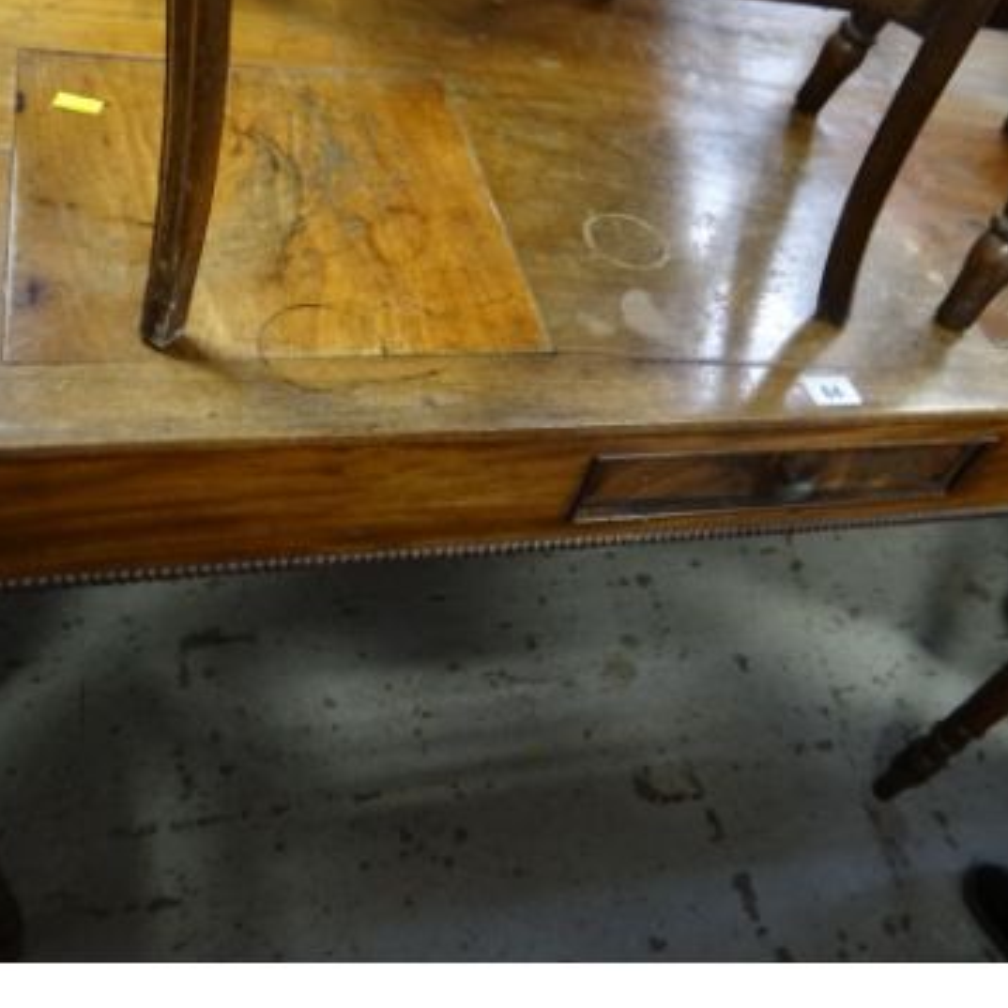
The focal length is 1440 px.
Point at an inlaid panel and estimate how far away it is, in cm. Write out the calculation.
Location: (282, 218)
Endpoints: (18, 195), (508, 240)
Size in pixels = √((508 - 18)² + (240 - 195)²) = 492 px
True size ≈ 36.3 cm
Distance = focal length × true size / size in pixels = 1440 × 36.3 / 492 = 106.2 cm
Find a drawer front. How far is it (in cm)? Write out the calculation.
Location: (767, 480)
Endpoints: (581, 491), (992, 443)
Size in pixels = √((992 - 581)² + (491 - 443)²) = 414 px
True size ≈ 31.3 cm
Distance = focal length × true size / size in pixels = 1440 × 31.3 / 414 = 108.9 cm
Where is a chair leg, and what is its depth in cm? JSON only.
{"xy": [187, 147], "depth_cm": 87.2}
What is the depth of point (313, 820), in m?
1.488
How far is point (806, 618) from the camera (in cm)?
182.9
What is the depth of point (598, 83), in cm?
129.1
